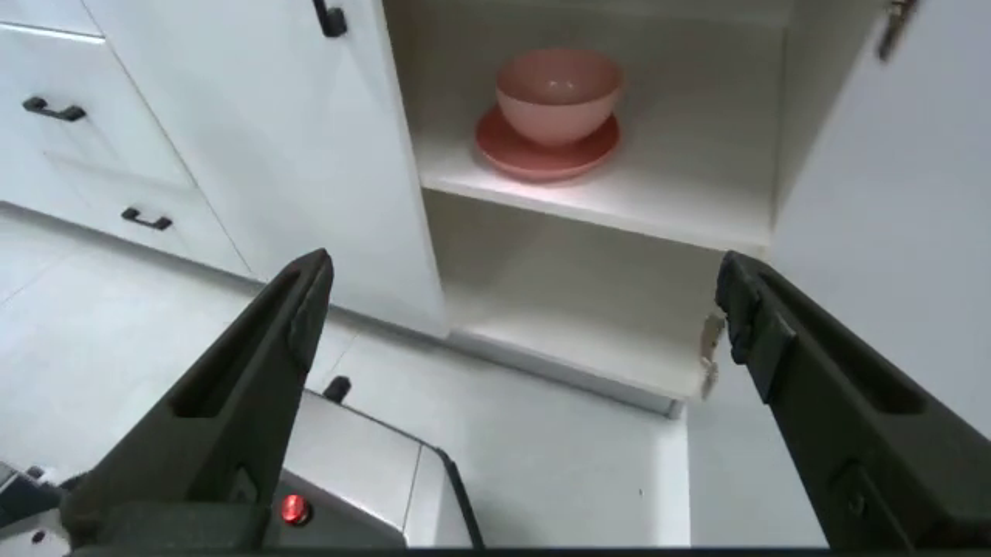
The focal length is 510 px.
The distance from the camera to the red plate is 54.2 cm.
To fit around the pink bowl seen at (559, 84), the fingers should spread 12.4 cm.
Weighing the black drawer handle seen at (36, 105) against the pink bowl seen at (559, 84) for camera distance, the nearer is the pink bowl.
